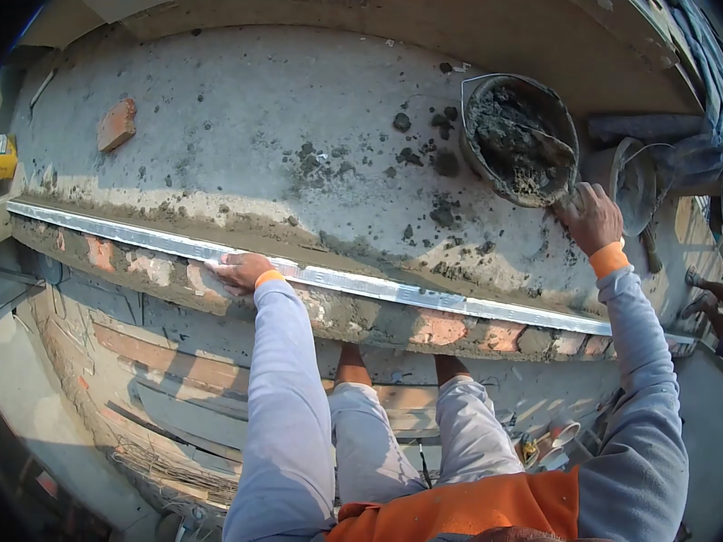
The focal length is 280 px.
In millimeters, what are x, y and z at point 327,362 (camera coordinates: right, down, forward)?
(-141, 371, 1089)

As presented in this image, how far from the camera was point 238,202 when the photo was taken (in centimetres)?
55.4

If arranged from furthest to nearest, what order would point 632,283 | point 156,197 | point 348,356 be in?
point 348,356, point 156,197, point 632,283

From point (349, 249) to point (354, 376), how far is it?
0.38m

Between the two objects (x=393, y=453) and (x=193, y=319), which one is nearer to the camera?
(x=393, y=453)

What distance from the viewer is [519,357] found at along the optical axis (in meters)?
0.63

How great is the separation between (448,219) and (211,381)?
1.22m

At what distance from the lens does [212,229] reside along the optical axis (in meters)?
0.56

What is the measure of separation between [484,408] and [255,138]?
820mm

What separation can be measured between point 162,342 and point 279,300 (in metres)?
1.01

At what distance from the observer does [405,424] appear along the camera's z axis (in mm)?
1213

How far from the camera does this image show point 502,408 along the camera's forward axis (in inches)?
49.51

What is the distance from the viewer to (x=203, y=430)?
1127 millimetres

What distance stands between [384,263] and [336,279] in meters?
0.14

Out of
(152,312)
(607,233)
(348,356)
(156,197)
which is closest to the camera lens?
(607,233)

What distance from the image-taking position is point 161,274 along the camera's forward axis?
52.0cm

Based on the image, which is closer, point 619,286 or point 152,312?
point 619,286

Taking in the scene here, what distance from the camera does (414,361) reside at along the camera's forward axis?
3.617 ft

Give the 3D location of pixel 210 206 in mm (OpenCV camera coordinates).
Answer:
(-343, -145, 549)

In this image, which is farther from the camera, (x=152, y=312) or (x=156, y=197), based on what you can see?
(x=152, y=312)

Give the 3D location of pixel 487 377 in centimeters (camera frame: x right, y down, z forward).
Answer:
(60.3, 51.8, 117.9)

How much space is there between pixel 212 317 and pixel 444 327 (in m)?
0.90

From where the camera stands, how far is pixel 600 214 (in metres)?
0.28
